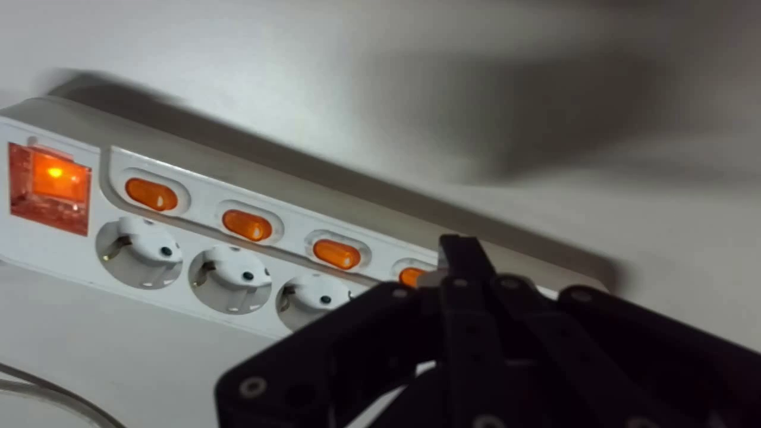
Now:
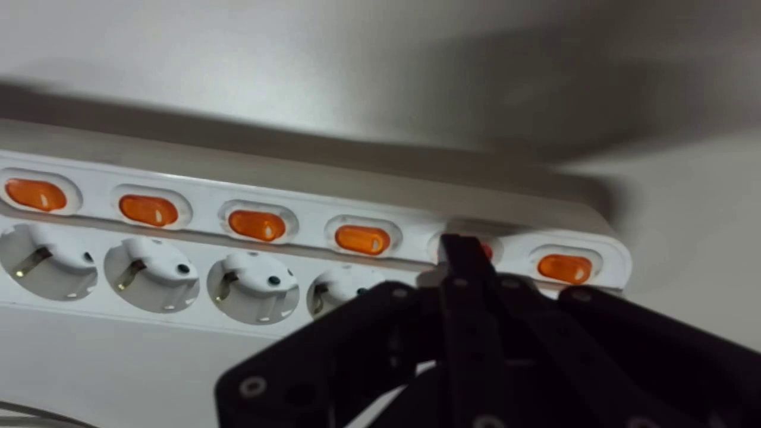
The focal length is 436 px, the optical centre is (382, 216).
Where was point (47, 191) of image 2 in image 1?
[164, 194]
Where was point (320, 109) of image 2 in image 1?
[400, 163]
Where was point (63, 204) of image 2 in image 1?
[172, 207]
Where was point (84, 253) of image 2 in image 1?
[162, 247]
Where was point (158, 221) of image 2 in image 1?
[254, 236]
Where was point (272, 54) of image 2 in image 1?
[374, 113]
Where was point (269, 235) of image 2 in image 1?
[344, 264]
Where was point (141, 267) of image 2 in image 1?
[210, 268]
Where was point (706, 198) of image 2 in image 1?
[684, 289]
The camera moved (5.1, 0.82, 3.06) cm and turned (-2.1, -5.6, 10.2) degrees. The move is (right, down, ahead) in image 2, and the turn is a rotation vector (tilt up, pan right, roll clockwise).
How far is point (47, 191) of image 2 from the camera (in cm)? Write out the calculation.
Match in image 1: (164, 194)
Lens distortion: small
Without the rotation = (164, 194) rotated by (2.1, 5.6, -10.2) degrees = (213, 213)
Disparity in x = 213 − 47 = 166 px
Pixels from centre = 213 − 382 = -169 px
Depth = (focal length × move right − pixels from centre × move ahead) / disparity = (436 × 5.1 − (-169) × 3.06) / 166 = (2223.6 − (-517.14)) / 166 = 2740.74 / 166 = 16.5 cm
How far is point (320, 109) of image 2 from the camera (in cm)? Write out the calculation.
Match in image 1: (400, 163)
Lens distortion: small
Without the rotation = (400, 163) rotated by (2.1, 5.6, -10.2) degrees = (432, 140)
Disparity in x = 432 − 320 = 112 px
Pixels from centre = 432 − 382 = 50 px
Depth = (focal length × move right − pixels from centre × move ahead) / disparity = (436 × 5.1 − 50 × 3.06) / 112 = (2223.6 − 153) / 112 = 2070.6 / 112 = 18.5 cm
